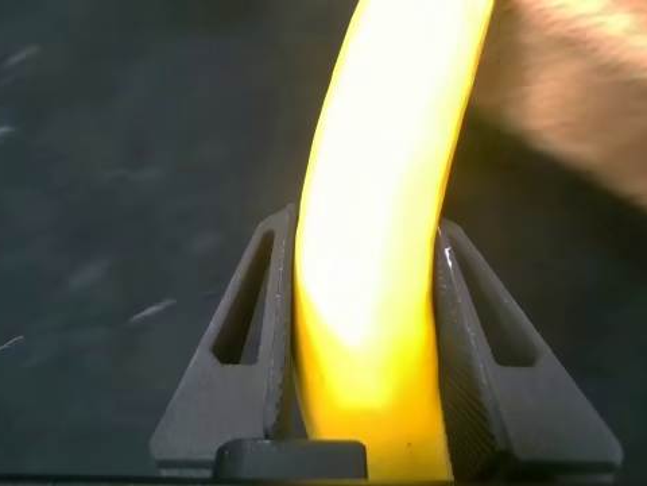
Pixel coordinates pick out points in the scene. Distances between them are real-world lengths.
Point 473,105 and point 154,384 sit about 174 millimeters from each other.
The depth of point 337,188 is 90 millimeters.
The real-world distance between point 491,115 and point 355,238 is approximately 130 millimeters.
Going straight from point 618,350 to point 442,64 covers 153 millimeters.
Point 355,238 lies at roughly 87 millimeters from the camera.
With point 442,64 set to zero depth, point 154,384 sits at 78 millimeters.
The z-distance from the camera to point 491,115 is 187 millimeters.
